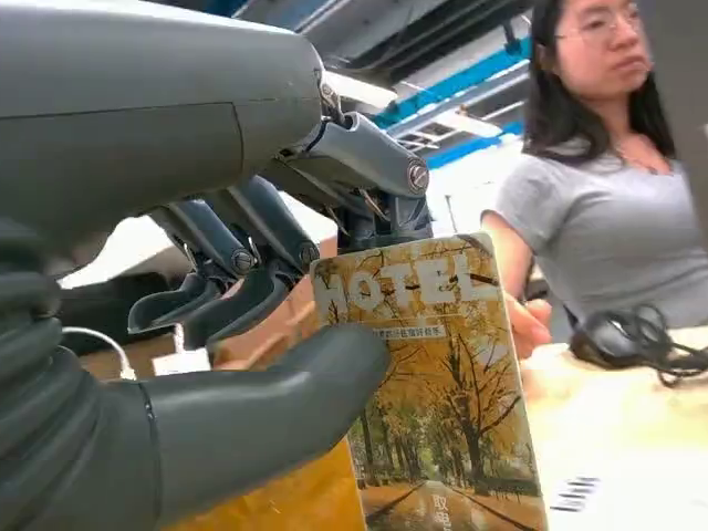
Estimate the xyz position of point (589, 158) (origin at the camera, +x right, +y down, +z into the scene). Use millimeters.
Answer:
(332, -151, 648)

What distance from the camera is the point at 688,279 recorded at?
58.8 cm

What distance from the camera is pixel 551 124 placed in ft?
2.221

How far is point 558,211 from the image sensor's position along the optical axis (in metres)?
0.625

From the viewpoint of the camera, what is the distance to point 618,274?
62.0cm

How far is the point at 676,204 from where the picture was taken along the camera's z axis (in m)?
0.585

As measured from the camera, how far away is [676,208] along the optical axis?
58.4cm

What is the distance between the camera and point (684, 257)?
587 mm

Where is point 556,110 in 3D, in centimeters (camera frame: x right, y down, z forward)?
(29.5, -22.6, 67.1)

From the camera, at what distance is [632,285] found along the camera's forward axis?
0.617 meters

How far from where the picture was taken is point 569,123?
0.666 meters
